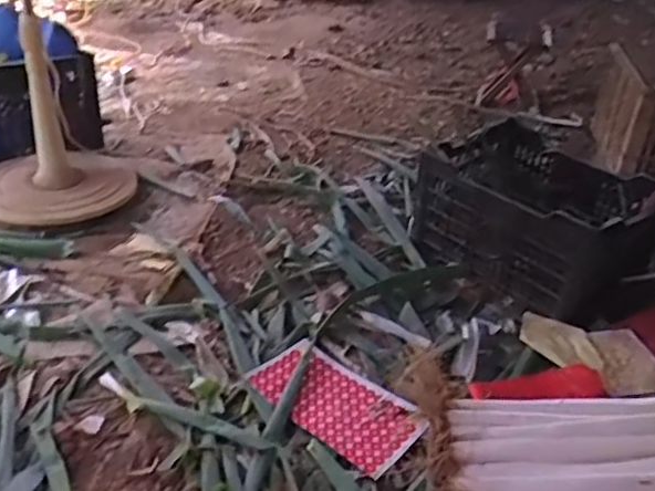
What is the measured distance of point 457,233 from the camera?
1538mm

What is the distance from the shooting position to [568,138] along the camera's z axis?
231.9 centimetres

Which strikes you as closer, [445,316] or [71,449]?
[71,449]

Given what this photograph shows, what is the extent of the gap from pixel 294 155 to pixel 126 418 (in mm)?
1107

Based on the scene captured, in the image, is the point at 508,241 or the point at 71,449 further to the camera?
the point at 508,241

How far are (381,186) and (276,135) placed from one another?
1.689 ft

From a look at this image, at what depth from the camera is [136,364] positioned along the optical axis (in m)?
1.235

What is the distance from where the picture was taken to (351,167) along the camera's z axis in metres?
2.015

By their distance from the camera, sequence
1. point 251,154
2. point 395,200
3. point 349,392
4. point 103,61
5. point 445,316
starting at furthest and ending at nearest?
point 103,61
point 251,154
point 395,200
point 445,316
point 349,392

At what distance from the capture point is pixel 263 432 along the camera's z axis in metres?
1.122

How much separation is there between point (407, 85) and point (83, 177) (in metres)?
1.414

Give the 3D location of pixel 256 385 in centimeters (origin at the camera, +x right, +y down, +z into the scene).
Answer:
(-12.9, 25.3, 120.7)

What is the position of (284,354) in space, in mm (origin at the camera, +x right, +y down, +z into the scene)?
(-81, 208, 1272)

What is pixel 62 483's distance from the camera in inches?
39.81

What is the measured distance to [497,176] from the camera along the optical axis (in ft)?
5.311

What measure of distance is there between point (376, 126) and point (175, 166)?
747 mm

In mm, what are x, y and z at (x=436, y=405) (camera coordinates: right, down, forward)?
(124, 181, 754)

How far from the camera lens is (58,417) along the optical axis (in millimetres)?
1127

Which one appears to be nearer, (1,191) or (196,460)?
(196,460)

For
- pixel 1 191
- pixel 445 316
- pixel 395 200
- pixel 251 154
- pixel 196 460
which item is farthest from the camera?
pixel 251 154

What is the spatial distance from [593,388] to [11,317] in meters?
1.125

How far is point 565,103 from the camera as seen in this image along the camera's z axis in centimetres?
254.2

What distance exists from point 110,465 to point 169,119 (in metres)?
1.409
